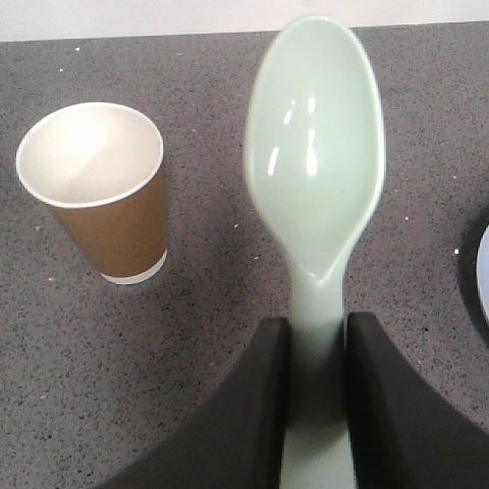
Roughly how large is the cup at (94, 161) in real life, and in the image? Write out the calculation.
True span: about 12.7 cm
Edge pixels: (52, 113), (167, 244)
Apparent span = sqrt((167 - 52)^2 + (244 - 113)^2) = 174 px
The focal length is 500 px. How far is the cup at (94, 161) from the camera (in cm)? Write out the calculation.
Distance from the camera = focal length * true span / apparent span = 500 * 12.7 / 174 = 36.5 cm
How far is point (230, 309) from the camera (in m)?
0.41
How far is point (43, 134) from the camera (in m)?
0.33
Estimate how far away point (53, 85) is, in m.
0.53
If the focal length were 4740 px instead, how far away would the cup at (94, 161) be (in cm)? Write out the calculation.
Distance from the camera = focal length * true span / apparent span = 4740 * 12.7 / 174 = 346.0 cm
